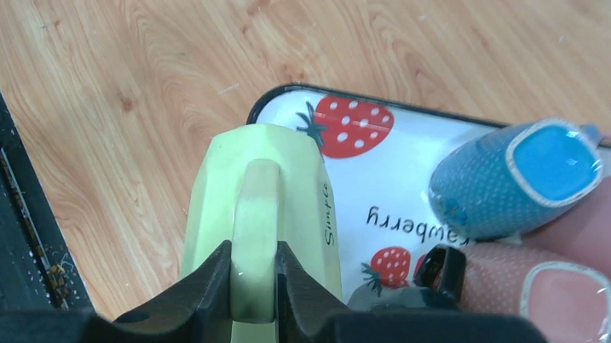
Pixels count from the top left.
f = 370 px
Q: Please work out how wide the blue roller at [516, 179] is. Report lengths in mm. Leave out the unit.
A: 72
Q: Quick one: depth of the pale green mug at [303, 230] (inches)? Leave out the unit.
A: 6.5
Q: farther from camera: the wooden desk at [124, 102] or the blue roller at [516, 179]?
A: wooden desk
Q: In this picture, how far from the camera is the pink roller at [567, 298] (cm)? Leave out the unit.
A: 20.4
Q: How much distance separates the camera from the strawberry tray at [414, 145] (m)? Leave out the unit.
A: 0.330
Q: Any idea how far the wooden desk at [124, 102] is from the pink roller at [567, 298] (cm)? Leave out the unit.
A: 38.9
